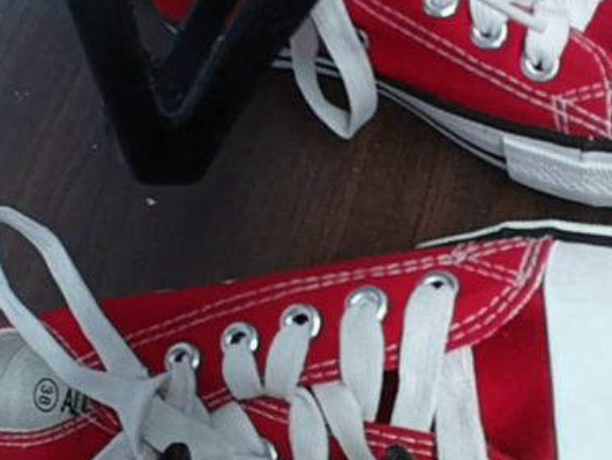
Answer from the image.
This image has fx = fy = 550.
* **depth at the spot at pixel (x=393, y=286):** 4.8 inches
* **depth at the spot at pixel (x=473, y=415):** 4.2 inches
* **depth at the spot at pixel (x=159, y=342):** 5.3 inches
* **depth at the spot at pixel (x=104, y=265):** 8.7 inches
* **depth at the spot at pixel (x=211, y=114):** 4.1 inches
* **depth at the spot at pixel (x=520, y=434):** 4.1 inches
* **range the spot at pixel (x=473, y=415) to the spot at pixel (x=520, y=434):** 0.4 inches
